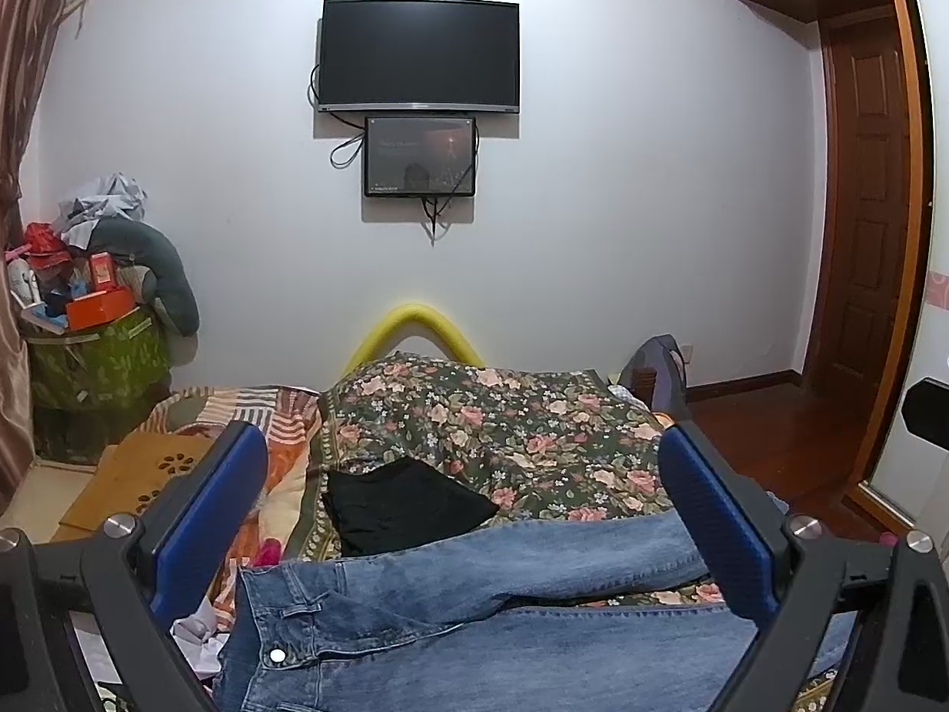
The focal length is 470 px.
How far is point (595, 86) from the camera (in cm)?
174.6
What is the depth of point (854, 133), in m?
1.676
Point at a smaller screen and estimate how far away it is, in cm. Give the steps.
Location: (421, 156)
Edges: (361, 156), (476, 161)
Size in the image = √((476 − 361)² + (161 − 156)²) = 115 px
Physical size ≈ 41.4 cm
Distance from the camera = focal length × physical size / size in the image = 470 × 41.4 / 115 = 169.2 cm
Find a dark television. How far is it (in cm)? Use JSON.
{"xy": [418, 55], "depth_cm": 156.0}
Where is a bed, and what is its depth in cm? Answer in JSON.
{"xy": [522, 432], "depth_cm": 93.7}
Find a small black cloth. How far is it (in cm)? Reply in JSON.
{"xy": [402, 504], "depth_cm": 72.1}
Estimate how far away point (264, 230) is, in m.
1.679
